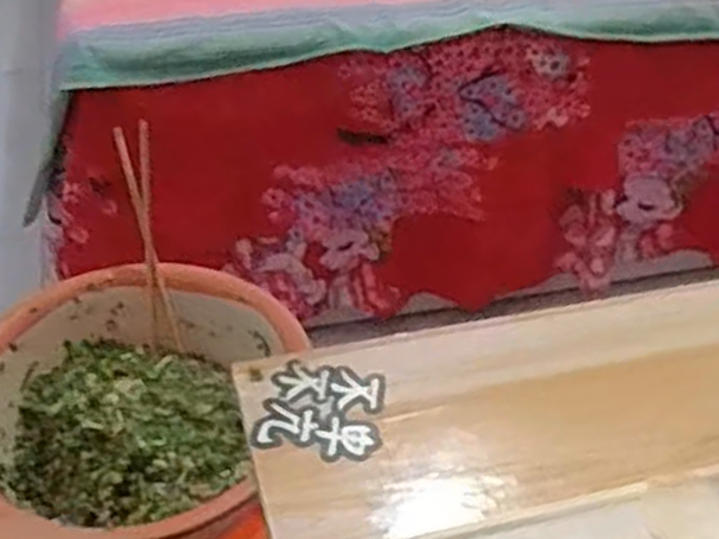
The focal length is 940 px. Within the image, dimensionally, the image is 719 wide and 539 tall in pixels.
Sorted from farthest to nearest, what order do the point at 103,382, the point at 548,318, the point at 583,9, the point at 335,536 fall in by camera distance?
the point at 583,9 → the point at 103,382 → the point at 548,318 → the point at 335,536

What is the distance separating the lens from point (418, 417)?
1.910 ft

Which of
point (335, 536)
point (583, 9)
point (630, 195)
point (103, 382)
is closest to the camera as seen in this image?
point (335, 536)

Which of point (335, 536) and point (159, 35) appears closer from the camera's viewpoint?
point (335, 536)

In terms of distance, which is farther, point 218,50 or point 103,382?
point 218,50

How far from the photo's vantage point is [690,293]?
67.6 centimetres

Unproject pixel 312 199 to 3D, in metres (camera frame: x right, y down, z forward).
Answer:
(-0.060, -0.090, 1.215)

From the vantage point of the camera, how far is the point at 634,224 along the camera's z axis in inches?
54.52

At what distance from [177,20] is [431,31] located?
0.301 meters

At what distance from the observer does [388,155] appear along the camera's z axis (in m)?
1.202

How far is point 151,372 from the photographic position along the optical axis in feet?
2.714

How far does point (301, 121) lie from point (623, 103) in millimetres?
425

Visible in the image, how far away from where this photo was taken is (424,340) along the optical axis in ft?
2.075

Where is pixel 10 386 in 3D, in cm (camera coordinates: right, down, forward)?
(-30.3, 10.2, 80.4)

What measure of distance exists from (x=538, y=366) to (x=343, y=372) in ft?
0.413

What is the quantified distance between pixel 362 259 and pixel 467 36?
327mm

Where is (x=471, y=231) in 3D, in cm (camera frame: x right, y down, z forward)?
(15.4, -5.2, 130.0)

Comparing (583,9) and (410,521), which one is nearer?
(410,521)

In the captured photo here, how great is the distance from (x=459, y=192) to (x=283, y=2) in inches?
13.25

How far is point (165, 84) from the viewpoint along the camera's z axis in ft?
3.524

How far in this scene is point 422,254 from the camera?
51.22 inches

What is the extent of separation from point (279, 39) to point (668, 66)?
19.99 inches

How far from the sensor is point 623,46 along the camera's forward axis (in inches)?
46.98
